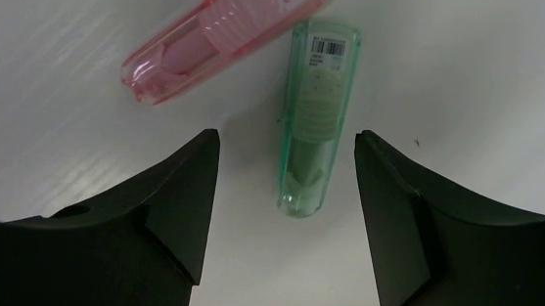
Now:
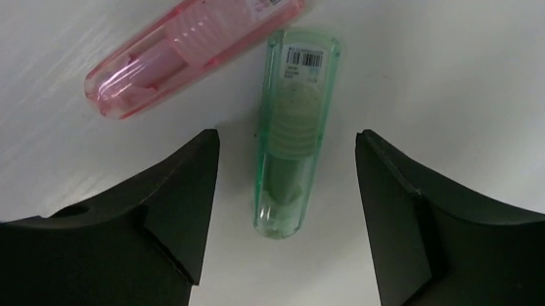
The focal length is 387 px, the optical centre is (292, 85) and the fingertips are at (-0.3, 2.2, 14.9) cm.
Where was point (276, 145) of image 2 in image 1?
[300, 129]
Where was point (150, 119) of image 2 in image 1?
[180, 105]
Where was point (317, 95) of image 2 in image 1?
[339, 82]
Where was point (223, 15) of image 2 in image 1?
[253, 5]
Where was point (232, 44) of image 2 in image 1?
[261, 33]
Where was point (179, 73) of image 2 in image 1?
[210, 61]
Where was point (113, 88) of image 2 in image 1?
[148, 75]
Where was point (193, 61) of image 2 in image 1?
[223, 49]
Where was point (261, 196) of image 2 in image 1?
[285, 177]
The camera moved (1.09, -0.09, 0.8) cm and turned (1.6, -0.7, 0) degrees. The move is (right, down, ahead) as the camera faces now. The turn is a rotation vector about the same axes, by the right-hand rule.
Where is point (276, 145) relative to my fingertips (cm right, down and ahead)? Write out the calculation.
In image 1: (300, 129)
Lens distortion: small
With the camera's turn undone = (300, 129) rotated by (-1.6, 0.7, 0) degrees = (305, 140)
Shift in x = 305 - 276 = 29 px
Pixels from centre = 305 - 292 = 13 px
Depth = (focal length · move right - pixels from centre · move ahead) / shift = (387 · 1.09 - 13 · 0.8) / 29 = (421.83 - 10.4) / 29 = 411.43 / 29 = 14.2 cm
Right of the camera = (x - centre x) · depth / focal length = (276 - 292) · 14.2 / 387 = -0.6 cm
Down from the camera = (y - centre y) · depth / focal length = (145 - 85) · 14.2 / 387 = 2.2 cm
From the fingertips = (right, down, depth) - fingertips = (-0.6, 2.2, 14.2) - (-0.3, 2.2, 14.9) = (-0.3, 0.0, -0.7) cm
Is that point where the fingertips would close? yes
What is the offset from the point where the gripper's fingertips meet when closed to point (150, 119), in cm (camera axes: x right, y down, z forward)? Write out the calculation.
In image 1: (180, 105)
Lens distortion: small
With the camera's turn undone = (180, 105) rotated by (-1.6, 0.7, 0) degrees = (185, 116)
Shift in x = 185 - 150 = 35 px
Pixels from centre = 185 - 292 = -107 px
Depth = (focal length · move right - pixels from centre · move ahead) / shift = (387 · 1.09 - (-107) · 0.8) / 35 = (421.83 - (-85.6)) / 35 = 507.43 / 35 = 14.5 cm
Right of the camera = (x - centre x) · depth / focal length = (150 - 292) · 14.5 / 387 = -5.3 cm
Down from the camera = (y - centre y) · depth / focal length = (119 - 85) · 14.5 / 387 = 1.3 cm
From the fingertips = (right, down, depth) - fingertips = (-5.3, 1.3, 14.5) - (-0.3, 2.2, 14.9) = (-5.0, -0.9, -0.4) cm
Is that point where the fingertips would close? no
